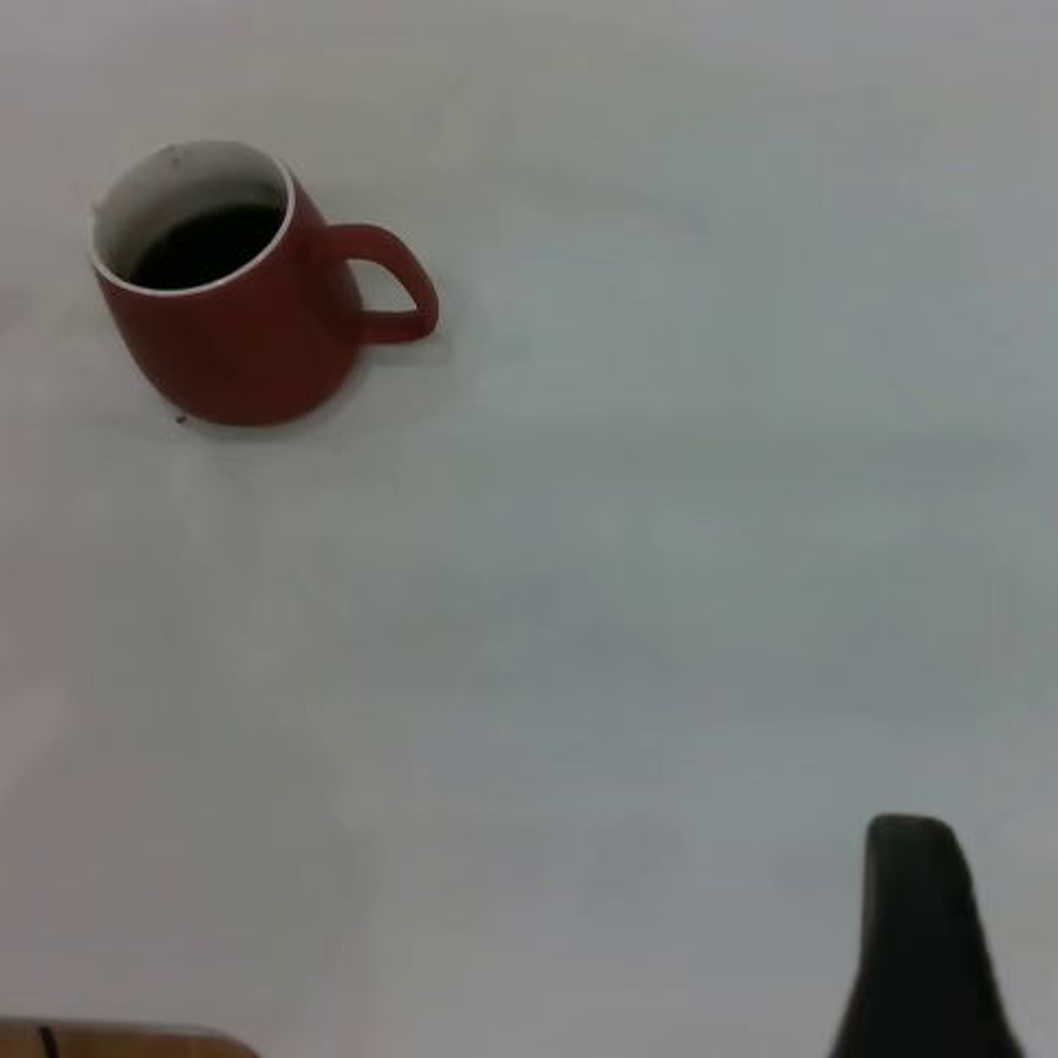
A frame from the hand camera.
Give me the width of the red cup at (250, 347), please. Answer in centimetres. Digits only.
9.3

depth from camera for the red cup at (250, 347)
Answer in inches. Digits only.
20.6

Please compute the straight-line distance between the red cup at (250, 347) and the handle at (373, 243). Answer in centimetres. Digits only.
6.3

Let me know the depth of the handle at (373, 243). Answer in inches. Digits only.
21.0

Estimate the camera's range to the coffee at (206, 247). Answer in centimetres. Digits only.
55.4

